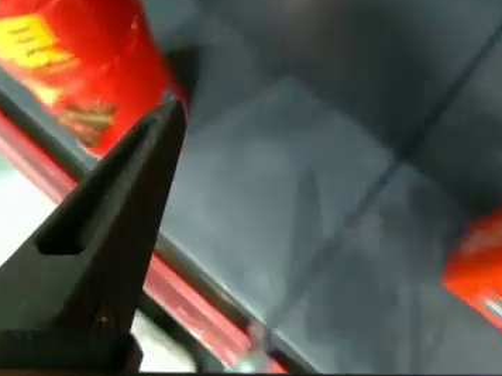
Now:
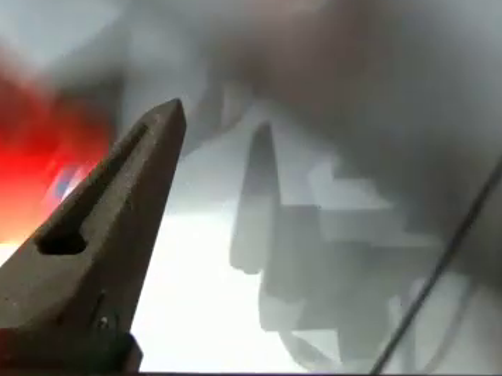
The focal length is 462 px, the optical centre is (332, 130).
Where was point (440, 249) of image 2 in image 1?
[388, 161]
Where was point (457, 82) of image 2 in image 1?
[410, 47]
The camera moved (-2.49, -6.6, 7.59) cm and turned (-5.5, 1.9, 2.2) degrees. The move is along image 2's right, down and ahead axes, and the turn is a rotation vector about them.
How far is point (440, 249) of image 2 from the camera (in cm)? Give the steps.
In image 1: (388, 161)
Lens distortion: small
Without the rotation = (388, 161) rotated by (5.5, -1.9, -2.2) degrees = (373, 115)
Disparity in y = 115 − 249 = -134 px
Pixels from centre = 115 − 130 = -15 px
Depth = (focal length × move down − pixels from centre × move ahead) ÷ disparity = (462 × (-6.6) − (-15) × 7.59) ÷ (-134) = (-3049.2 − (-113.85)) ÷ (-134) = -2935.35 ÷ (-134) = 21.9 cm
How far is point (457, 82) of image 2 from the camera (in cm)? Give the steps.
In image 1: (410, 47)
Lens distortion: small
Without the rotation = (410, 47) rotated by (5.5, -1.9, -2.2) degrees = (392, -2)
Disparity in y = -2 − 82 = -84 px
Pixels from centre = -2 − 130 = -132 px
Depth = (focal length × move down − pixels from centre × move ahead) ÷ disparity = (462 × (-6.6) − (-132) × 7.59) ÷ (-84) = (-3049.2 − (-1001.88)) ÷ (-84) = -2047.32 ÷ (-84) = 24.4 cm
